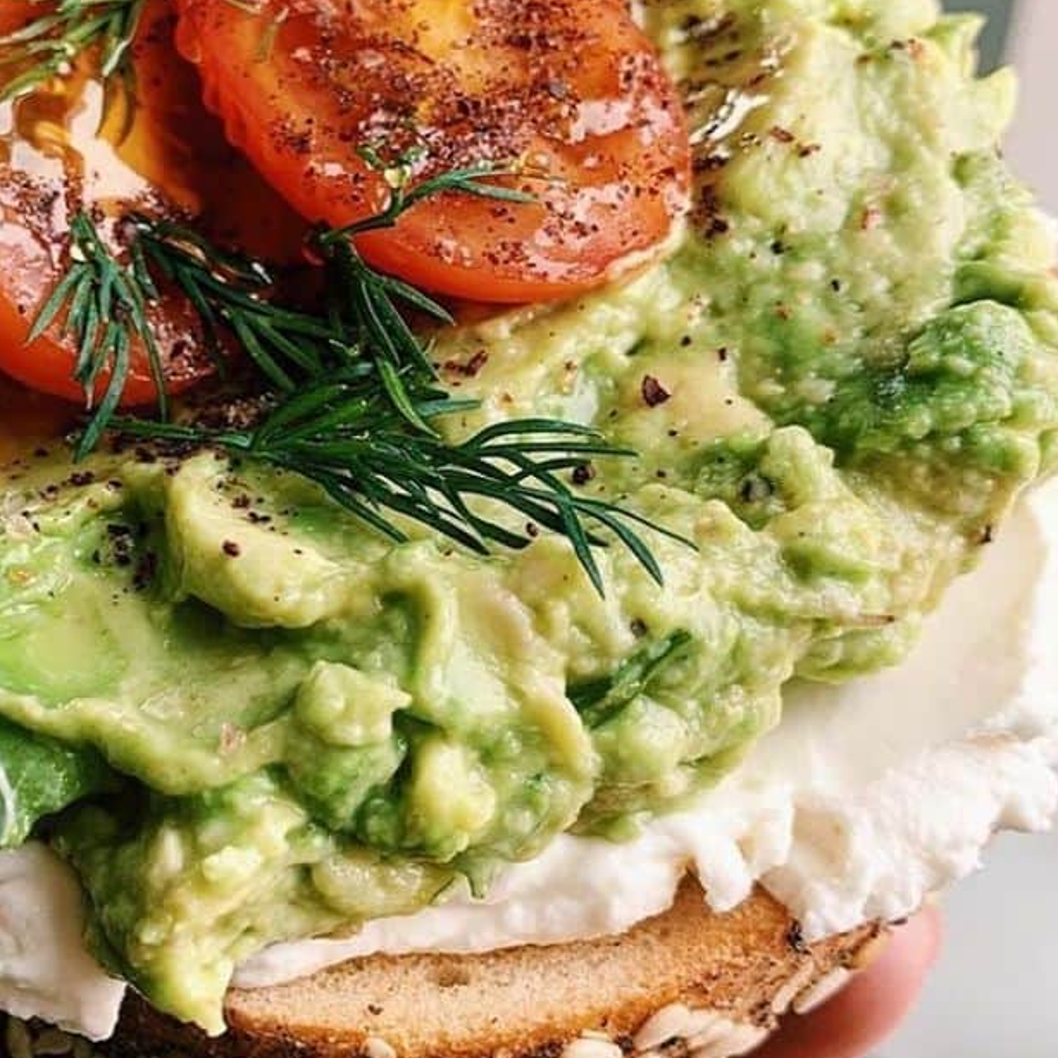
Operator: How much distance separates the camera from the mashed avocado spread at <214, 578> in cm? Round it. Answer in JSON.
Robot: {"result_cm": 17}
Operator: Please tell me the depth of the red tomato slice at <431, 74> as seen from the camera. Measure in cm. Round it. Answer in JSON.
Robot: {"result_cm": 19}
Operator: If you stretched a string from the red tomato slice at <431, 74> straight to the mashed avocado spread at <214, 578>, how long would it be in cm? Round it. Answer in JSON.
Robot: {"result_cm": 4}
